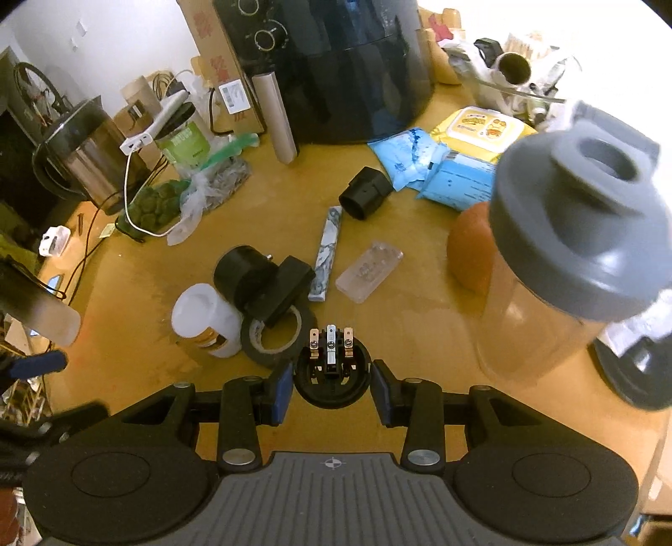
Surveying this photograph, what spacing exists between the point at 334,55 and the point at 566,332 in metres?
0.370

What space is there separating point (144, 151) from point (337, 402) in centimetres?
85.3

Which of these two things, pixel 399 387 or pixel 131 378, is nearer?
pixel 399 387

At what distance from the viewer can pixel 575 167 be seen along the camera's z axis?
5.9cm

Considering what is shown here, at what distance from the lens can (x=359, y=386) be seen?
0.136m

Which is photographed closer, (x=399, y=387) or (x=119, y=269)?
(x=399, y=387)

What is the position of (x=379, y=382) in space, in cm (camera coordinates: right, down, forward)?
(1.8, 3.4, 11.6)

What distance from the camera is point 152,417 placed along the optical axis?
0.071 m

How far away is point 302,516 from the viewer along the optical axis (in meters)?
0.039

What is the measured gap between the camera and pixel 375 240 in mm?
324

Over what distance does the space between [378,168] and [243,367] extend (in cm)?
29.0

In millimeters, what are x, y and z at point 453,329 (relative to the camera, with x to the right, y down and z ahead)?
(104, 31, 255)

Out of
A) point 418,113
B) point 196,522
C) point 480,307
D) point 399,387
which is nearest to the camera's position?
point 196,522

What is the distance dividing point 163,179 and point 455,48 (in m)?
0.590

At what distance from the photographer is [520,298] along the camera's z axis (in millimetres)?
122

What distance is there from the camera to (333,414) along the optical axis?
248 mm

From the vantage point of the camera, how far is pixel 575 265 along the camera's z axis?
7.8 centimetres

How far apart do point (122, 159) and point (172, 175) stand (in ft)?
0.457

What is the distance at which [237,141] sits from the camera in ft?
1.575

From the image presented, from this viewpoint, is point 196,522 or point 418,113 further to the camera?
point 418,113

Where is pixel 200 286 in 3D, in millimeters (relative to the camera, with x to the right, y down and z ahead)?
(-125, -6, 279)

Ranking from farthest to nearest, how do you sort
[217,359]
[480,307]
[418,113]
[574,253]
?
1. [418,113]
2. [217,359]
3. [480,307]
4. [574,253]

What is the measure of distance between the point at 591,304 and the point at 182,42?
1.265 m
